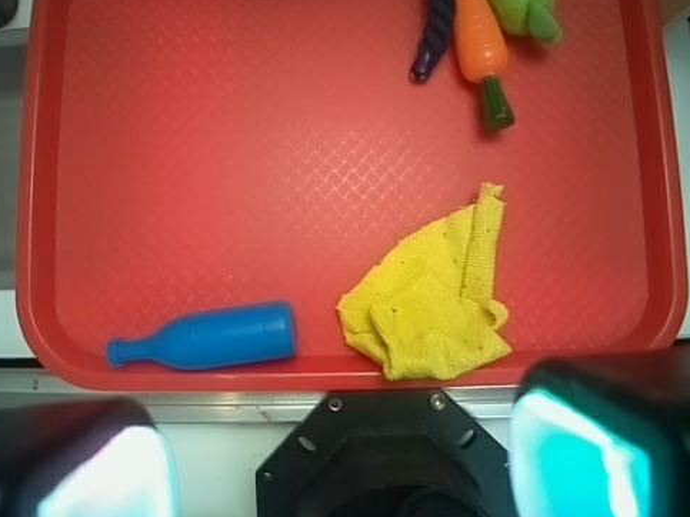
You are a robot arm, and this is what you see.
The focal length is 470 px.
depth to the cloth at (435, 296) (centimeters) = 27.8
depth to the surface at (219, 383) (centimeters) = 27.8
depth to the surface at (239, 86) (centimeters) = 30.4
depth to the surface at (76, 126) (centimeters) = 30.2
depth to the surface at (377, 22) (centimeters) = 30.8
